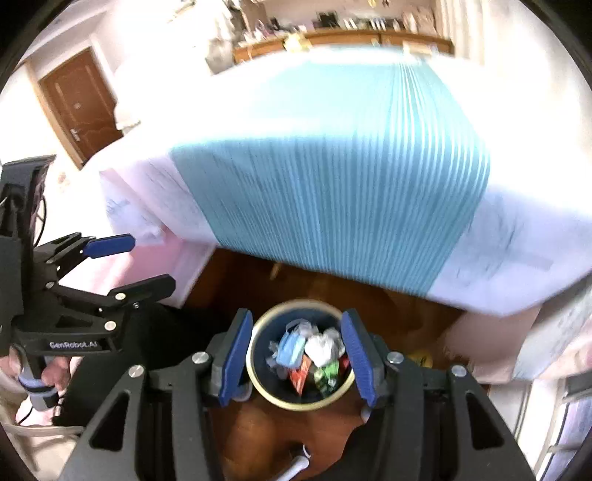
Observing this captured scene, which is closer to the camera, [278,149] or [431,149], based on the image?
[431,149]

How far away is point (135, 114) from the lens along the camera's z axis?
52.18 inches

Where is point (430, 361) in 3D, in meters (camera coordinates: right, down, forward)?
(0.391, 0.314, 0.524)

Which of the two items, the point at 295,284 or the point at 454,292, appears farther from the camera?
the point at 295,284

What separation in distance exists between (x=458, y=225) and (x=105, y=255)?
0.955 ft

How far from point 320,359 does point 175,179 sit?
0.473 meters

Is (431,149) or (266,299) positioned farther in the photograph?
(266,299)

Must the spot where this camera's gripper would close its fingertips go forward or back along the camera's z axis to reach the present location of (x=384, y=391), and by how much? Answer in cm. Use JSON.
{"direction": "back", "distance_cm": 6.7}

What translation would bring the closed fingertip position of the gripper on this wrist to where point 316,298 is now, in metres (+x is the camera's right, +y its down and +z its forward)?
(0.065, 0.116, 0.631)

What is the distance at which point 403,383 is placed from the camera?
0.060 meters

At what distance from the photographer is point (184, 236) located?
10.91 inches

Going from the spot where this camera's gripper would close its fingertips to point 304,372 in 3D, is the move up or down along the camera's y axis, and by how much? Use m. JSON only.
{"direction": "down", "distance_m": 0.249}

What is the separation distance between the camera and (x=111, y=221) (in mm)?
290

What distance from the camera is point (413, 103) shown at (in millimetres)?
119

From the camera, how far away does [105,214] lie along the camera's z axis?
28.5 cm

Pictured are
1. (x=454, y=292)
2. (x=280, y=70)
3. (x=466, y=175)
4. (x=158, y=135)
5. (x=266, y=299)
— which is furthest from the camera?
(x=266, y=299)

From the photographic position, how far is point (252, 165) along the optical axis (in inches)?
5.55

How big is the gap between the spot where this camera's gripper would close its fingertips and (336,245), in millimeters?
70

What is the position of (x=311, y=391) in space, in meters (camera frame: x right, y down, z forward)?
(0.038, 0.365, 0.521)

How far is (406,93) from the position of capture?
132 millimetres

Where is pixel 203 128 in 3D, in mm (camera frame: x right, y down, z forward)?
(-78, -104, 154)

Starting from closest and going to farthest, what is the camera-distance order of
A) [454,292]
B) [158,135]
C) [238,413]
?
[454,292], [158,135], [238,413]

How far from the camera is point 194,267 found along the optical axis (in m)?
0.549

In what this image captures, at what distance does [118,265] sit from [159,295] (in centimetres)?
31.8

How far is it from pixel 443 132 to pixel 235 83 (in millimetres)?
304

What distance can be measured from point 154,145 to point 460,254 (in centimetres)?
27.9

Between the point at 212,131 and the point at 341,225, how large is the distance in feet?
0.389
